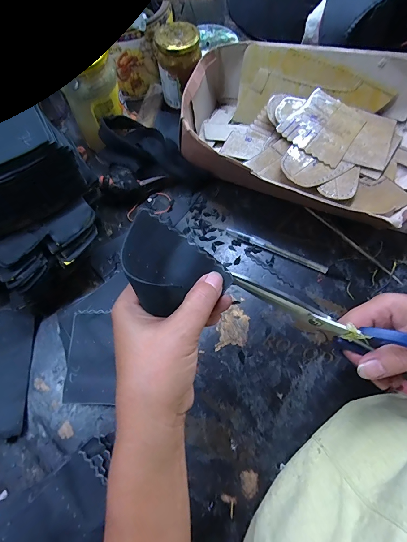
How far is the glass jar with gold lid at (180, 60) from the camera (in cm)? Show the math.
Opposite edges: (172, 22), (179, 109)
Physical size: about 12.8 cm
Size in pixels = sqrt((179 - 172)^2 + (109 - 22)^2) = 87 px
Focal length: about 300 px
Distance from the camera = focal length * physical size / size in pixels = 300 * 12.8 / 87 = 44.1 cm
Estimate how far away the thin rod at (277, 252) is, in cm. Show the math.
Opposite edges: (226, 230), (327, 270)
Physical size: about 13.7 cm
Size in pixels = sqrt((327 - 226)^2 + (270 - 230)^2) = 109 px
Distance from the camera = focal length * physical size / size in pixels = 300 * 13.7 / 109 = 37.7 cm
